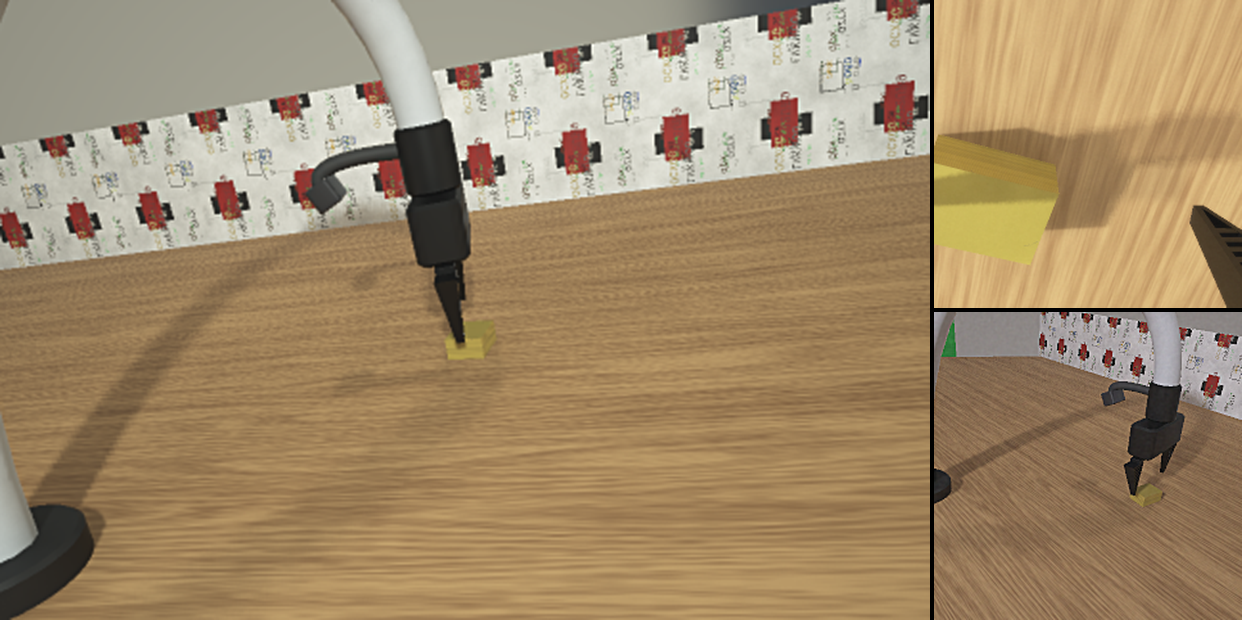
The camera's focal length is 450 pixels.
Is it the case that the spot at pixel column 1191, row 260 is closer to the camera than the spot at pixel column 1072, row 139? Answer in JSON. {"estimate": false}
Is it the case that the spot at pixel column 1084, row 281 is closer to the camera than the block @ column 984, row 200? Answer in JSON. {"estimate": false}
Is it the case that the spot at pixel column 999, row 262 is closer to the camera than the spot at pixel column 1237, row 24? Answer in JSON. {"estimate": false}
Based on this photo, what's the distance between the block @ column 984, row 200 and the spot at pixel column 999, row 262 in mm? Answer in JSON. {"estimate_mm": 49}
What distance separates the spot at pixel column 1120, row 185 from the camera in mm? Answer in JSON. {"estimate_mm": 175}
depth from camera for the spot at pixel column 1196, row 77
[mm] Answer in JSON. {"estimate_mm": 157}
